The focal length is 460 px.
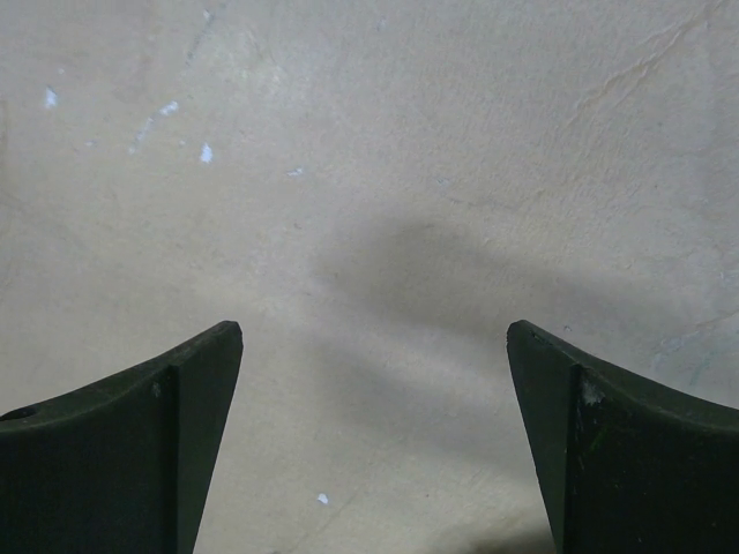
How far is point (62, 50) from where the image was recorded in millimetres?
175

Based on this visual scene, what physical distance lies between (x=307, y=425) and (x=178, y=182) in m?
0.118

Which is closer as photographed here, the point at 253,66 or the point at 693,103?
the point at 693,103

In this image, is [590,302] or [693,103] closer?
[693,103]

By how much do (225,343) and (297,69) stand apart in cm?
9.8

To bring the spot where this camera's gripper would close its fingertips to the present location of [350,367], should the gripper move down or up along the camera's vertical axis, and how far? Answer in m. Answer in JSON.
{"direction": "down", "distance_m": 0.020}

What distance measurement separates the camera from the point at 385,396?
193mm

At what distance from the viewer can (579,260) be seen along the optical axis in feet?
0.523

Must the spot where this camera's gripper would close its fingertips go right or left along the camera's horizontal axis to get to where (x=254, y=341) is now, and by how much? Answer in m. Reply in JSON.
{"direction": "left", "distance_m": 0.052}

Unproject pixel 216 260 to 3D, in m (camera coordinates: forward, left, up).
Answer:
(0.189, 0.067, 0.010)

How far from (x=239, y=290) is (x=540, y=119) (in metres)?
0.133

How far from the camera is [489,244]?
164 millimetres

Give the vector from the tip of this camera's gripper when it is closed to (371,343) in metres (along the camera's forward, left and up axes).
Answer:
(0.037, 0.001, -0.009)

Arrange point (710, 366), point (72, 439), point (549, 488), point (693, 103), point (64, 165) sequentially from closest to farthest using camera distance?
point (72, 439) → point (549, 488) → point (693, 103) → point (710, 366) → point (64, 165)

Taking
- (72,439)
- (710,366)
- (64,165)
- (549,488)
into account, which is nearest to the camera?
(72,439)

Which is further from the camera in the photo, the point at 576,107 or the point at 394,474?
the point at 394,474

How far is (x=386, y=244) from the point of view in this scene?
0.565 feet

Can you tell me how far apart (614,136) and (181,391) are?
148mm

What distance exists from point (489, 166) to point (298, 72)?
75mm

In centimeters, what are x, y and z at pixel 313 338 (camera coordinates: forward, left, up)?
(19.1, 2.7, -2.3)

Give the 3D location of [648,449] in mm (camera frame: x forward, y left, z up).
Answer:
(73, -44, -27)

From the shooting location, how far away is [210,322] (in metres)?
0.200

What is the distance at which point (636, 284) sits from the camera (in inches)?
6.21

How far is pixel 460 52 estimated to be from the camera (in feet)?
0.483

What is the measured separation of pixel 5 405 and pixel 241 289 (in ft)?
0.552

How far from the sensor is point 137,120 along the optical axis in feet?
0.582

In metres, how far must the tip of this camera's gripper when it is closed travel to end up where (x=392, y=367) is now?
0.043
